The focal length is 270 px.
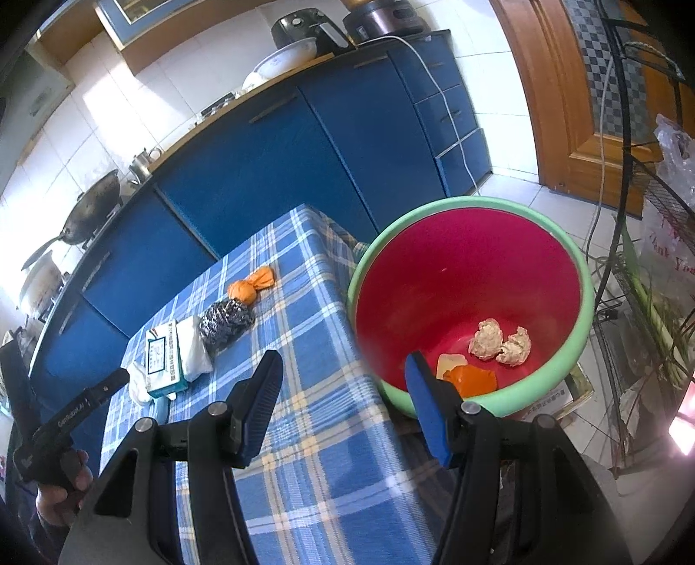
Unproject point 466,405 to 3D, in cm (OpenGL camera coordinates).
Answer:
(4.0, -3.9, -7.4)

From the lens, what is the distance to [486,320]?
0.399 metres

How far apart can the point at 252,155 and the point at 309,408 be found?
655mm

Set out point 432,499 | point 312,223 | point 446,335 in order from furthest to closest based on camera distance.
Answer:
point 446,335, point 312,223, point 432,499

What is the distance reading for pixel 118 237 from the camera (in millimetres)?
498

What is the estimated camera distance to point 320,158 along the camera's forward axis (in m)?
0.719

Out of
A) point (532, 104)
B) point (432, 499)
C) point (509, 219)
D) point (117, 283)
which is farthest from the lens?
point (532, 104)

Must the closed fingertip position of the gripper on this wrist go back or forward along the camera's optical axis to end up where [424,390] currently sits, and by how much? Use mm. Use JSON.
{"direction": "back", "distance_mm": 40}

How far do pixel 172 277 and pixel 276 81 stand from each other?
597 mm

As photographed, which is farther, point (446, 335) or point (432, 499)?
point (446, 335)

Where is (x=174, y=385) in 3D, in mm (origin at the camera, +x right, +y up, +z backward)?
(-181, -105, -228)

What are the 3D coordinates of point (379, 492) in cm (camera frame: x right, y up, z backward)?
(1.9, -11.5, -11.6)

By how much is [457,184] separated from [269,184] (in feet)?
2.735

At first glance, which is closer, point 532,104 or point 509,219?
point 509,219

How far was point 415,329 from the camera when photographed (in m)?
0.392

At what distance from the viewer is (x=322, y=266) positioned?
28.9 cm

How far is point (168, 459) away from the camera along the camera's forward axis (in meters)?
0.056

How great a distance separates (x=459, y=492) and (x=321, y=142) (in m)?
0.812

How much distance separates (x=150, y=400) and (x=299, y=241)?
0.309 metres

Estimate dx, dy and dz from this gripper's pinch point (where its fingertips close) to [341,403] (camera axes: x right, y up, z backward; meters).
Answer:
(-0.003, -0.042, -0.040)

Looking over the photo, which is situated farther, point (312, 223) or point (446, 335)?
point (446, 335)

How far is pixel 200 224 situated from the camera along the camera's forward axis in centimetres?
61.9

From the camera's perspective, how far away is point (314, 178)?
73.8 cm

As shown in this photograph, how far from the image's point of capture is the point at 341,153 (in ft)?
2.452

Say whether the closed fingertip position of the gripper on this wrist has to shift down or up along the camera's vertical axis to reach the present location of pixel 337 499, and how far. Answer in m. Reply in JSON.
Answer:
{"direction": "down", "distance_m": 0.090}

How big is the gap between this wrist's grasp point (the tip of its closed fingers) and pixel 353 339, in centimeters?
7.6

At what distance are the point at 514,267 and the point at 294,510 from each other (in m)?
0.345
